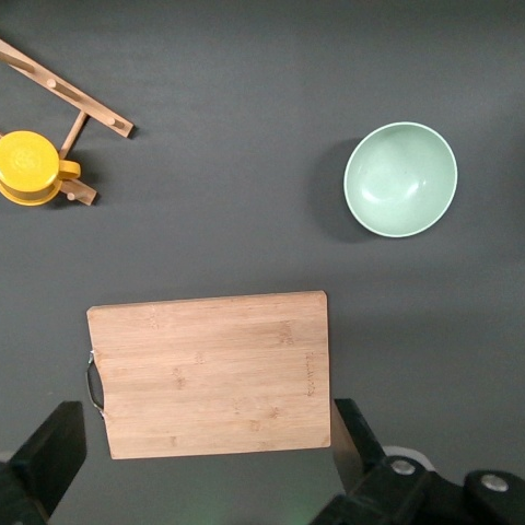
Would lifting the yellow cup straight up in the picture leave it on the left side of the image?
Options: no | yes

yes

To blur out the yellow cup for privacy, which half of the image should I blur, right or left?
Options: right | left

left

